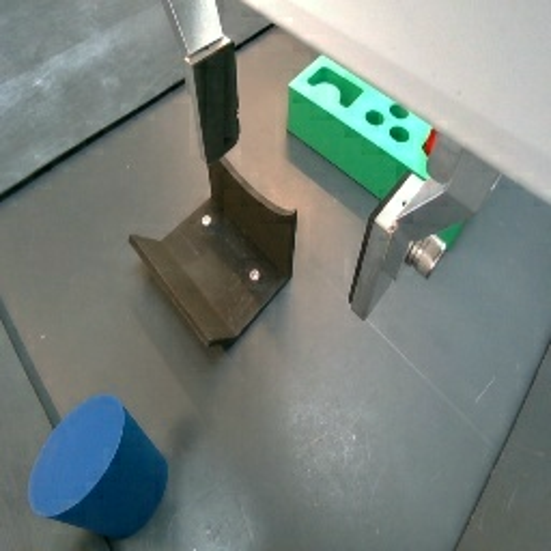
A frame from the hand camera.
<question>The point at (164, 274) is further than the point at (287, 524) by how much?</question>
<answer>2.2 inches</answer>
<question>How far does the point at (379, 478) lie from the point of view of this shot?</question>
<answer>10.4 inches</answer>
<question>Need depth of the point at (343, 160) from the camera.</question>
<answer>15.9 inches</answer>
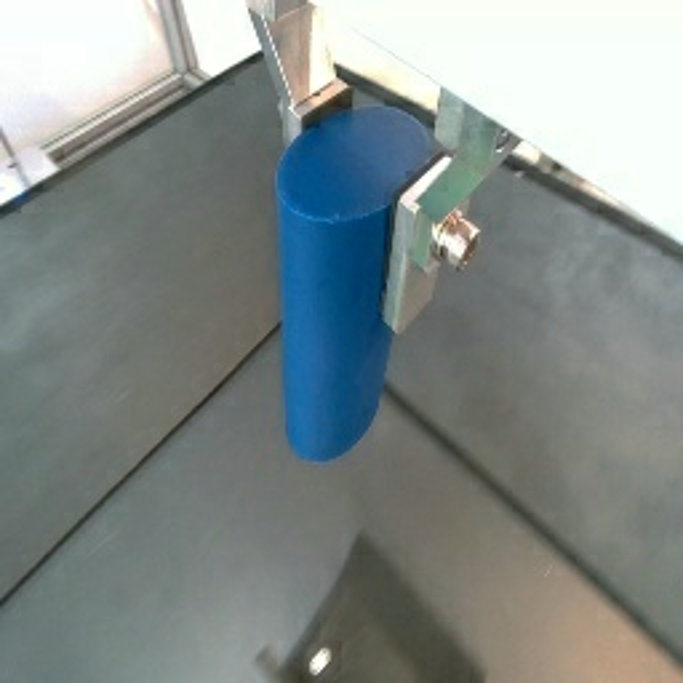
<question>The point at (254, 625) is further than the point at (401, 148) by how much?</question>
<answer>8.8 inches</answer>
<question>How far does the point at (148, 609) lie from the point of view of this shot?</question>
<answer>14.2 inches</answer>
<question>Need depth of the point at (241, 518) from the camera.</question>
<answer>15.6 inches</answer>
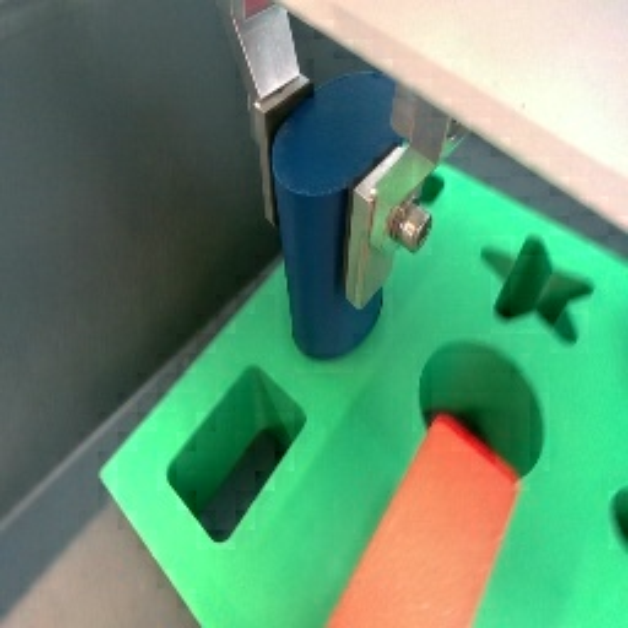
<question>The point at (352, 342) is further than the point at (496, 572) by how much?</question>
<answer>1.5 inches</answer>
<question>How far does the point at (30, 553) lie from the point of view of this shot?</question>
<answer>7.4 inches</answer>
<question>Need depth of the point at (239, 445) from the camera.</question>
<answer>7.9 inches</answer>
